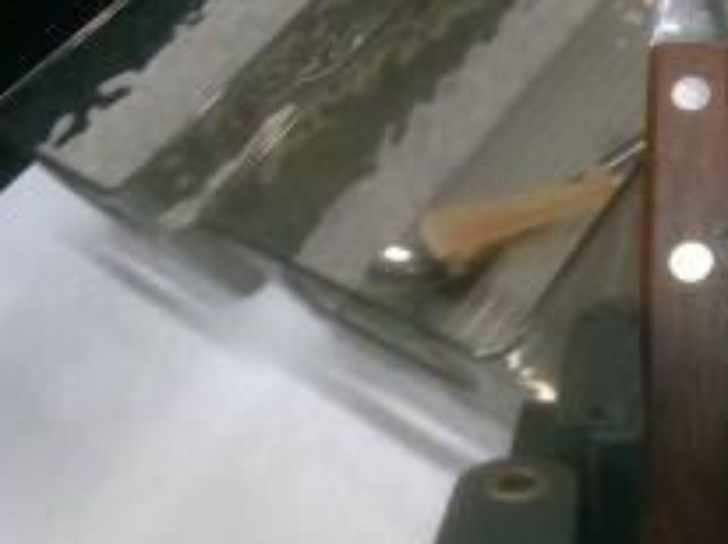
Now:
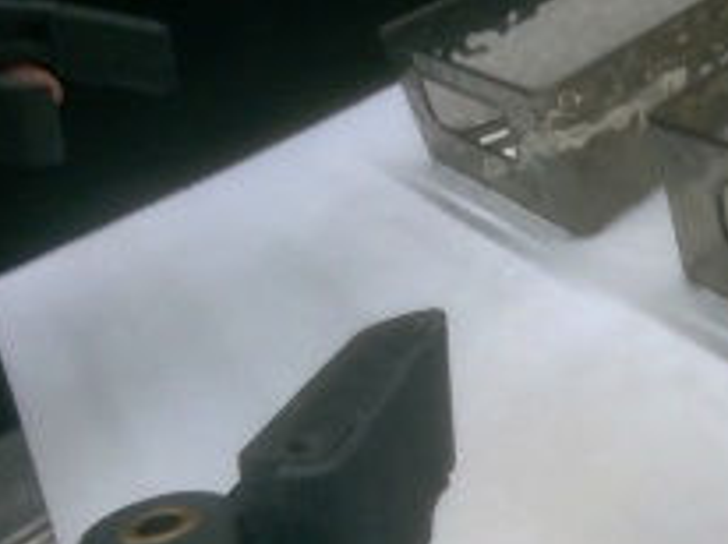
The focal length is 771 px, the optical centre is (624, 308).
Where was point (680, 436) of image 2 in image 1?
[317, 512]
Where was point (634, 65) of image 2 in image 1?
[222, 125]
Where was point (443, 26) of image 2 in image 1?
[66, 82]
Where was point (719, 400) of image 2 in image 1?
[352, 466]
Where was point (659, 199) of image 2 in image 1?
hidden
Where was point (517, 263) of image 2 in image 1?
[188, 336]
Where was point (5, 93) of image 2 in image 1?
out of view
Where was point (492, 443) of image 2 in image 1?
out of view
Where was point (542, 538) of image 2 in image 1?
out of view
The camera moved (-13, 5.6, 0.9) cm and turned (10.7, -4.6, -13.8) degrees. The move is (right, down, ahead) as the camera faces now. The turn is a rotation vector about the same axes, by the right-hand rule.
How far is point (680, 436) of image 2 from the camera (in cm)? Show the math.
Same point in image 1: (317, 512)
Lens distortion: small
With the camera's turn undone = (317, 512) rotated by (-10.7, 4.6, 13.8) degrees = (312, 589)
Parallax in x = 312 - 680 = -368 px
Pixels from centre = 312 - 624 = -312 px
Depth = (focal length * move right - pixels from centre * move ahead) / parallax = (771 * (-13) - (-312) * 0.9) / (-368) = (-10023 - (-280.8)) / (-368) = -9742.2 / (-368) = 26.5 cm
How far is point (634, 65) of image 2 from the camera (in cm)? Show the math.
Same point in image 1: (222, 125)
Lens distortion: small
With the camera's turn undone = (222, 125) rotated by (-10.7, 4.6, 13.8) degrees = (344, 198)
Parallax in x = 344 - 634 = -290 px
Pixels from centre = 344 - 624 = -280 px
Depth = (focal length * move right - pixels from centre * move ahead) / parallax = (771 * (-13) - (-280) * 0.9) / (-290) = (-10023 - (-252)) / (-290) = -9771 / (-290) = 33.7 cm
